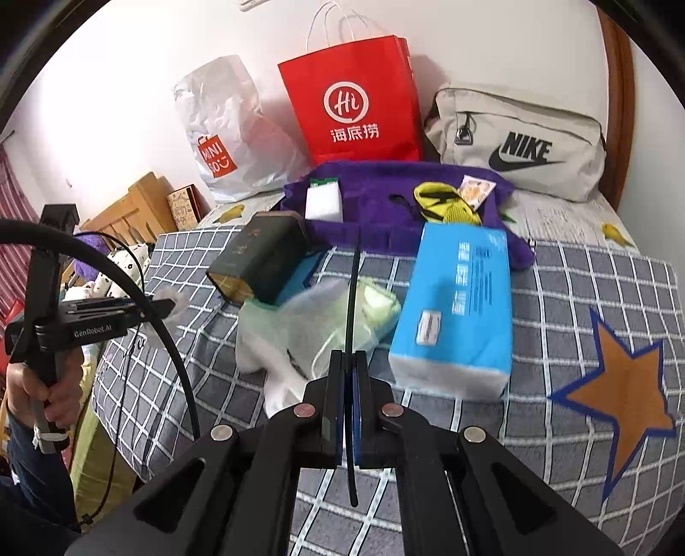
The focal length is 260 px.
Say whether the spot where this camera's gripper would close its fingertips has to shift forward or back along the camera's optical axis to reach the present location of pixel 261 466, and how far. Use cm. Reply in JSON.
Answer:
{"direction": "back", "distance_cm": 7.6}

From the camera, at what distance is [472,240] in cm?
22.1

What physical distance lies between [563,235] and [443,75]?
0.40 metres

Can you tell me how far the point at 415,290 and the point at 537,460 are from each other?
0.17 meters

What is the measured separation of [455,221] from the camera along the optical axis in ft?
0.92

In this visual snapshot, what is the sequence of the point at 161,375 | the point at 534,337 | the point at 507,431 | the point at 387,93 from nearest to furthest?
the point at 507,431 < the point at 534,337 < the point at 161,375 < the point at 387,93

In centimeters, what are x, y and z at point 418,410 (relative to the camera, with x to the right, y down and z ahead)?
(5.6, 9.5, 19.0)

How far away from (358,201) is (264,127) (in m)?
0.26

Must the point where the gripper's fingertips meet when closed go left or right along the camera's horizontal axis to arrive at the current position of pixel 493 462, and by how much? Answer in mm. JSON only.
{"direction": "right", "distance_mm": 38}

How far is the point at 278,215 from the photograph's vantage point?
0.33 meters

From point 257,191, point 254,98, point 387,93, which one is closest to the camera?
point 387,93

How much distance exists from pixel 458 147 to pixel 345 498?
49.8 cm

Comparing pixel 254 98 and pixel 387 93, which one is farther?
pixel 254 98

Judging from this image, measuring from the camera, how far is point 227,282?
0.932ft

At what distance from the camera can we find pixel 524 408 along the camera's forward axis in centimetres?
16.0

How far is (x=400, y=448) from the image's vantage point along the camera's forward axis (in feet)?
0.21

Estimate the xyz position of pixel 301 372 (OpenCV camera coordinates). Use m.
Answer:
(-0.041, 0.072, 0.224)

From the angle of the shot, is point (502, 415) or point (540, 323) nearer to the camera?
point (502, 415)

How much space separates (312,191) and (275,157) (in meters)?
0.17

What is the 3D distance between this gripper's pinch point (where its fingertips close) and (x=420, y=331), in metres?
0.07

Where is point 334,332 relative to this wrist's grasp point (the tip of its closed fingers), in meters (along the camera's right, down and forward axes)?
(-0.013, 0.001, 0.107)

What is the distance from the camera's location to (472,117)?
33.7cm

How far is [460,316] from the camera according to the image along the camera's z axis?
0.17 m

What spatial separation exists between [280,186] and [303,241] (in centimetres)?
25.4

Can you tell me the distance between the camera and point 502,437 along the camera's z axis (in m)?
0.15

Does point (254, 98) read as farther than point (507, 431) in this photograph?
Yes

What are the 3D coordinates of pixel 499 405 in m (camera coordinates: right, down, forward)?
(0.121, 0.091, 0.171)
